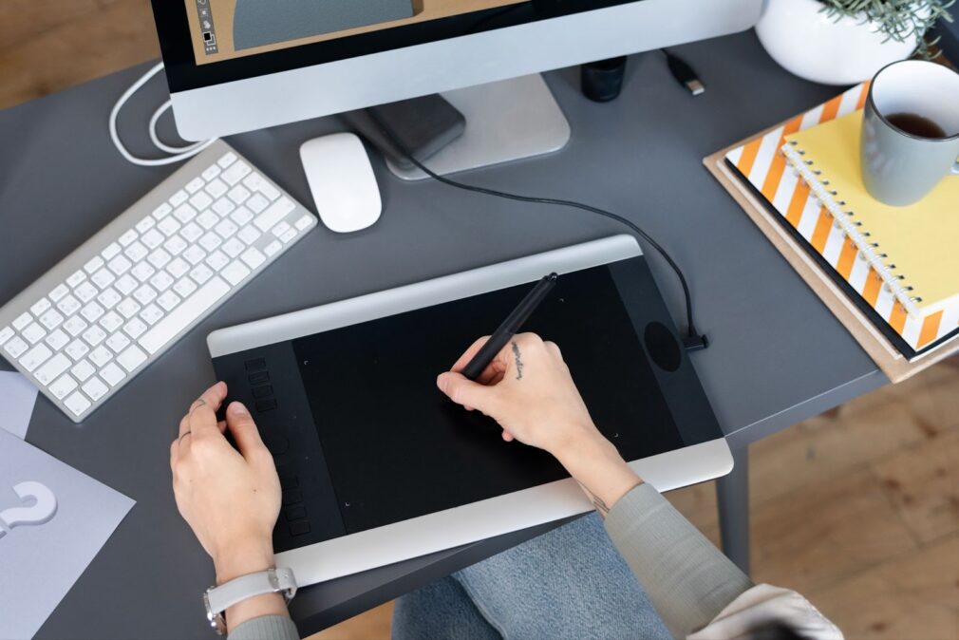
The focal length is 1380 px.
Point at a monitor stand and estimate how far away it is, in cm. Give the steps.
Location: (499, 125)
Edge pixels: (390, 170), (555, 103)
Size in the image = sqrt((555 - 390)^2 + (170 - 103)^2) = 178 px
Real size ≈ 17.5 cm
Distance = focal length * real size / size in the image = 1380 * 17.5 / 178 = 135.7 cm
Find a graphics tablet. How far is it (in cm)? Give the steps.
Location: (434, 446)
Edge pixels: (269, 446), (686, 358)
Size in the image = sqrt((686 - 269)^2 + (446 - 358)^2) = 426 px
Real size ≈ 37.0 cm
Distance = focal length * real size / size in the image = 1380 * 37.0 / 426 = 119.9 cm
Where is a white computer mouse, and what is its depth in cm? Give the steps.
Location: (342, 181)
Edge pixels: (323, 136), (360, 229)
Size in the image = sqrt((360 - 323)^2 + (229 - 136)^2) = 100 px
Real size ≈ 9.3 cm
Distance = focal length * real size / size in the image = 1380 * 9.3 / 100 = 128.3 cm
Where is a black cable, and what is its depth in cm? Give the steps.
Location: (692, 332)
Edge pixels: (370, 116), (706, 341)
Size in the image = sqrt((706 - 370)^2 + (341 - 116)^2) = 404 px
Real size ≈ 36.1 cm
Distance = focal length * real size / size in the image = 1380 * 36.1 / 404 = 123.3 cm
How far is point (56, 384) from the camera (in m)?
1.210
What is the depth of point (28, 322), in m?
1.228
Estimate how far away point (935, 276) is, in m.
1.222
